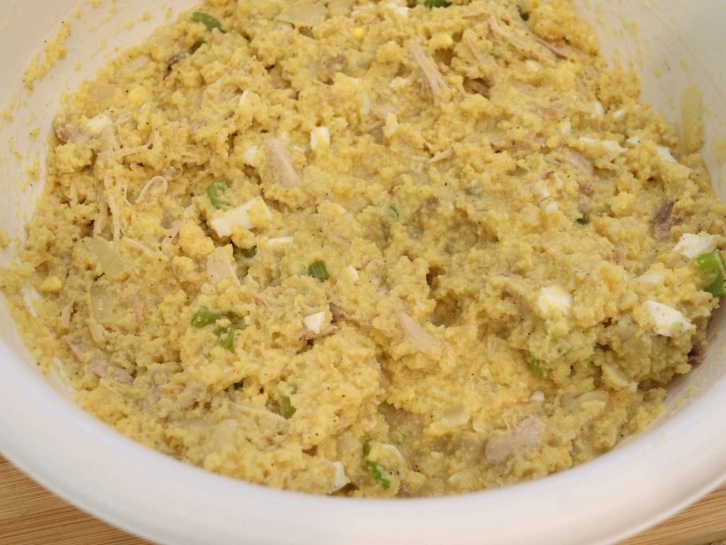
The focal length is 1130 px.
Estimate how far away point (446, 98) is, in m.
0.393
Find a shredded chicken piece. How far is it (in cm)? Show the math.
Position in the image: (100, 365)
Opposite edges: (63, 339), (131, 384)
Size in pixels = √((131 − 63)² + (384 − 339)²) = 82 px
True size ≈ 2.5 cm
Depth = focal length × true size / size in pixels = 1130 × 2.5 / 82 = 34.5 cm
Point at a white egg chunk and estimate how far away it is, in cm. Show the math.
Position in the image: (241, 217)
Opposite edges: (213, 229), (266, 206)
Size in pixels = √((266 − 213)² + (229 − 206)²) = 58 px
True size ≈ 1.9 cm
Depth = focal length × true size / size in pixels = 1130 × 1.9 / 58 = 37.0 cm
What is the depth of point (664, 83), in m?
0.404
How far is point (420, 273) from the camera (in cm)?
35.9
